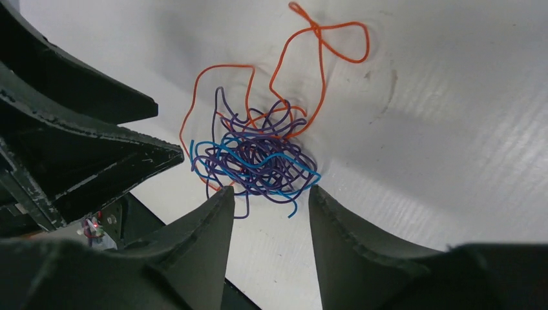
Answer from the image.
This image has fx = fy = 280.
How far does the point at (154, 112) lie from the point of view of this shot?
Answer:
approximately 237 millimeters
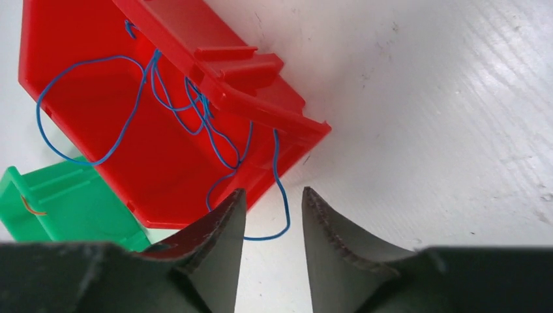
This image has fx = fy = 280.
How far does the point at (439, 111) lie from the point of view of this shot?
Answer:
approximately 152 millimeters
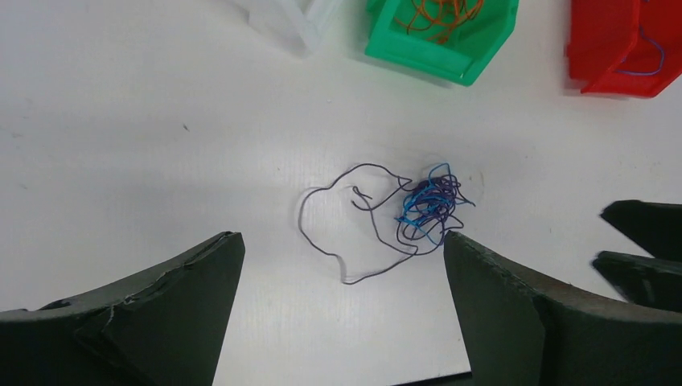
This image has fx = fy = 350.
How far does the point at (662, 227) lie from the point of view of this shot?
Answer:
approximately 221 millimeters
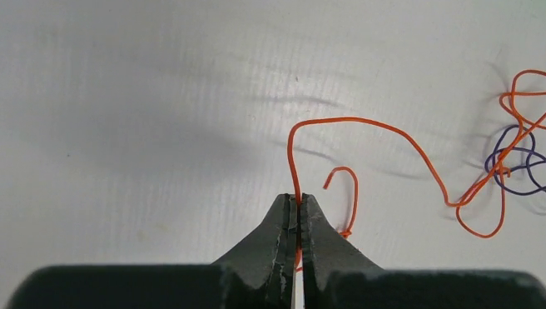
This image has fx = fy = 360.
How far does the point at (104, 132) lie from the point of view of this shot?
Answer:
approximately 181 millimeters
